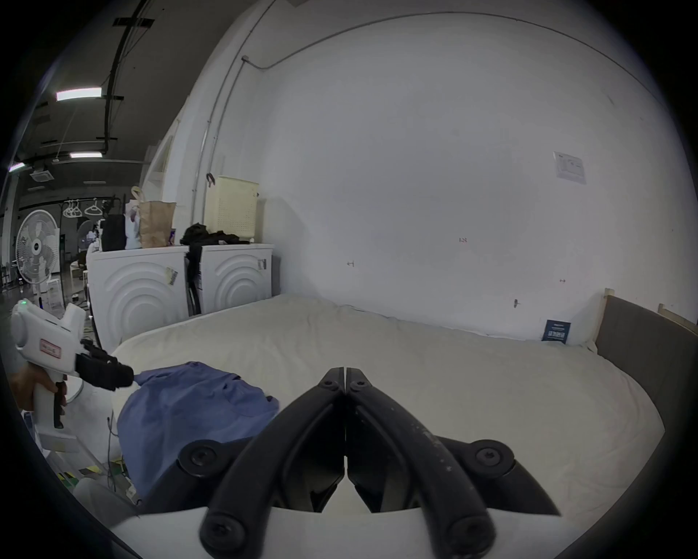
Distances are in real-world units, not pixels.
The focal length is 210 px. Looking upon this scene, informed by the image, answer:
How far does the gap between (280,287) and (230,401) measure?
1.296 metres

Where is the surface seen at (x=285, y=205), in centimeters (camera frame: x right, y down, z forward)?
(-50.6, -58.8, 151.1)

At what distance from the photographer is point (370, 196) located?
117.2 centimetres

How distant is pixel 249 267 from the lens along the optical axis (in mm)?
1271

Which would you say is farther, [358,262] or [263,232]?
[263,232]

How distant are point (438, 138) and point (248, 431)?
1.448 metres

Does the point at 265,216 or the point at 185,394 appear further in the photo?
the point at 265,216

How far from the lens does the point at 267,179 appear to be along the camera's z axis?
159.4 cm

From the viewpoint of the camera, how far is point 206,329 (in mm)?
701

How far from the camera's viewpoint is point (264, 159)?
159.6 cm

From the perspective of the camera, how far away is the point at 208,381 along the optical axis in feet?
1.353

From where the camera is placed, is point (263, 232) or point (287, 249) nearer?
point (287, 249)

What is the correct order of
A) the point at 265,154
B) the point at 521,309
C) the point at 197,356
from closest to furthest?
1. the point at 197,356
2. the point at 521,309
3. the point at 265,154

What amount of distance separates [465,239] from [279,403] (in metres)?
1.054

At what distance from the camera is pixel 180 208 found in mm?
1398

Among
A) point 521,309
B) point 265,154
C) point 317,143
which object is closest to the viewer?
point 521,309

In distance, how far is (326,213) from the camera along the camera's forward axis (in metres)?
1.335

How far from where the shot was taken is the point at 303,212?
1.430 meters

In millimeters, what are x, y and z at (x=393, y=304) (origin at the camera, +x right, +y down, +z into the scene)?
(258, 143, 1171)

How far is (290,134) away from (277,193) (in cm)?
53.7

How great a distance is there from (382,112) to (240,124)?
1668 mm

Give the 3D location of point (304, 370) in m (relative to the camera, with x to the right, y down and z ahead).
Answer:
(-0.130, 0.262, 0.553)

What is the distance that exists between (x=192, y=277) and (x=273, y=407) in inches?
39.12
